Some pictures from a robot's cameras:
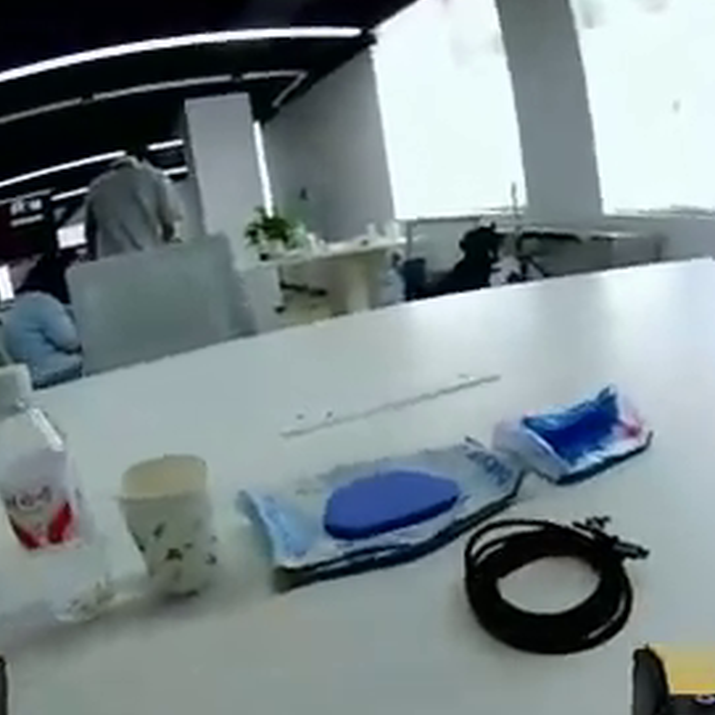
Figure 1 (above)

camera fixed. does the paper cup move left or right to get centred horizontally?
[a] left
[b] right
[b] right
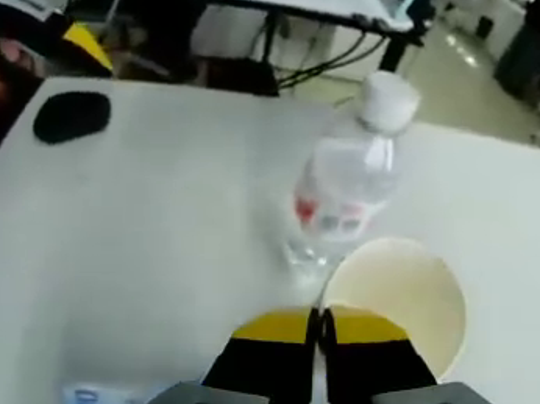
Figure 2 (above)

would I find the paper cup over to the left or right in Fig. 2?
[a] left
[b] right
[b] right
